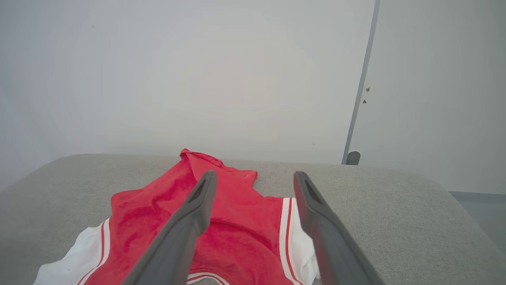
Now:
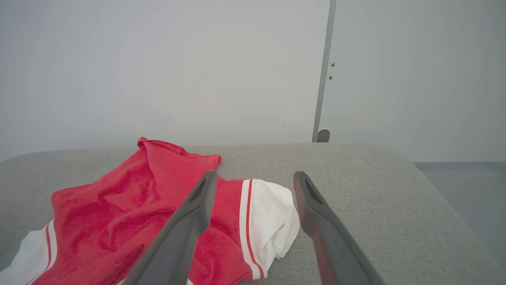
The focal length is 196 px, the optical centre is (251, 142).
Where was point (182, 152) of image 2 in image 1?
[220, 166]
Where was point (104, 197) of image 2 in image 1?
[156, 202]
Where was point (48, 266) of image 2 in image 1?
[101, 262]
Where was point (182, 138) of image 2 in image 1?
[215, 150]
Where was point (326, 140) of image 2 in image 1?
[356, 162]
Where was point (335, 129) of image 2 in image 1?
[365, 151]
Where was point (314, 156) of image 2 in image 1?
[348, 179]
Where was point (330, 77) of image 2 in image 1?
[364, 101]
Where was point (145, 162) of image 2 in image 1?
[189, 172]
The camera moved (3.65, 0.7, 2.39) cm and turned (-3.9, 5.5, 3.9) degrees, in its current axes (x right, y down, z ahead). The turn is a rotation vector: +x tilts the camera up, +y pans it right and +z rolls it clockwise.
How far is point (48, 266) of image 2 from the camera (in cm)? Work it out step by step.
Same point in image 1: (101, 262)
Lens distortion: too large to triangulate
Depth by eye ≈ 24.0 cm
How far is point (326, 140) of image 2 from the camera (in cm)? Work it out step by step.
Same point in image 1: (356, 162)
Lens distortion: small
Without the rotation = (356, 162) rotated by (3.9, -5.5, -3.9) degrees = (333, 142)
Parallax in x = 333 − 326 = 7 px, too small to triangulate
Depth by eye ≈ 74.2 cm
